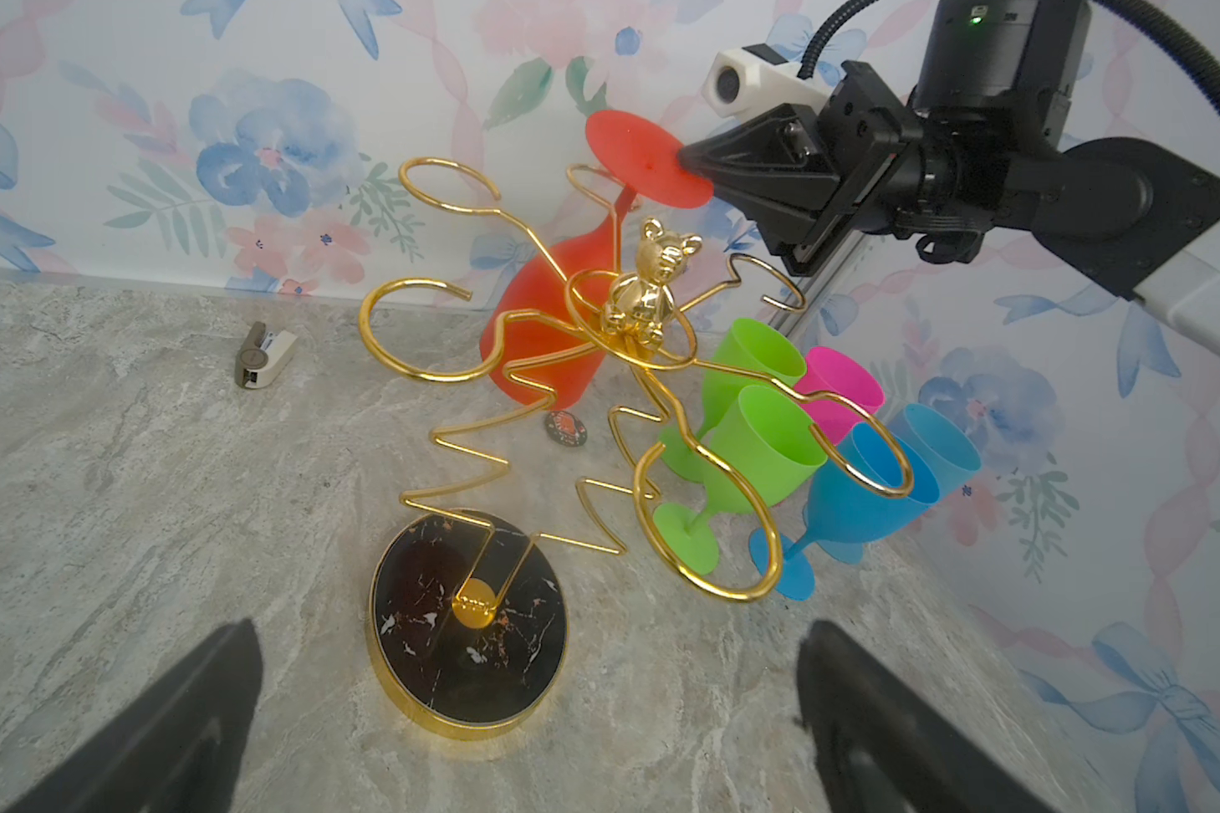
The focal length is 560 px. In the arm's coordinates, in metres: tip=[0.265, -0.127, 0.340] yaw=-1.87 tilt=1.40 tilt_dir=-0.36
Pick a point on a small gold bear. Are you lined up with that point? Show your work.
Small gold bear: pixel (637, 311)
Going straight down, the gripper lands: below the image
Gap right in the image ≈ 0.065 m
Gap up in the image ≈ 0.162 m
Image right, in the arm's axes = (cos(yaw), sin(yaw)) = (cos(-1.87), sin(-1.87)) = (-0.295, -0.956)
Image up, in the arm's axes = (-sin(yaw), cos(yaw)) = (0.956, -0.295)
Move = gap right × image right + gap up × image up = 0.065 × (-0.295, -0.956) + 0.162 × (0.956, -0.295) = (0.136, -0.110) m
Goal = tip + move = (0.265, -0.127) + (0.136, -0.110) = (0.401, -0.237) m
Length of the move = √(0.136² + (-0.110)²) = 0.175 m
Lined up (within 0.02 m)? 0.175 ≥ 0.02, so no
